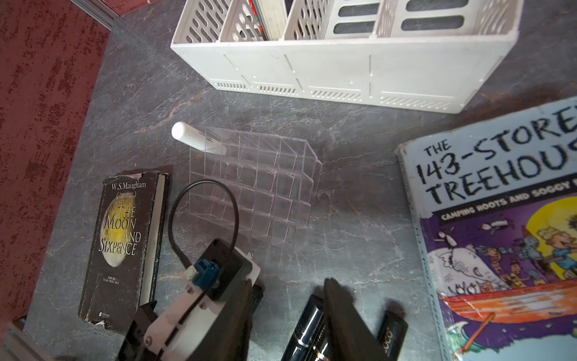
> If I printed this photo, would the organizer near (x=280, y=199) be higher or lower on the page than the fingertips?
Higher.
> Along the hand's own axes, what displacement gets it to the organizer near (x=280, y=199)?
Left 0.7 cm; down 4.9 cm; forward 15.1 cm.
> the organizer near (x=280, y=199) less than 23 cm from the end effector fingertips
Yes.
